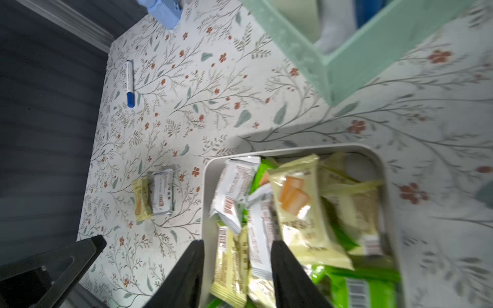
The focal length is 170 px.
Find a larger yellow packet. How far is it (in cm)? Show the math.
Position in the image: (310, 240)
Edges: (280, 228), (325, 213)
Size in the image = √((325 - 280)² + (228 - 213)²) = 47 px
Real size ≈ 4.2 cm
Depth = focal length × real size / size in the image = 170 × 4.2 / 47 = 15.2 cm
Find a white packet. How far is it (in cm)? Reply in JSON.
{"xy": [240, 168], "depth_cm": 21.7}
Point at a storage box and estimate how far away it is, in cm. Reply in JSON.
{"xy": [365, 167], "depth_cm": 18.2}
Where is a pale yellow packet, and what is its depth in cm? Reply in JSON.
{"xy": [139, 184], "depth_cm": 35.5}
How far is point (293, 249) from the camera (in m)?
0.15
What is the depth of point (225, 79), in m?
0.31
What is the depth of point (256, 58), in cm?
28.6
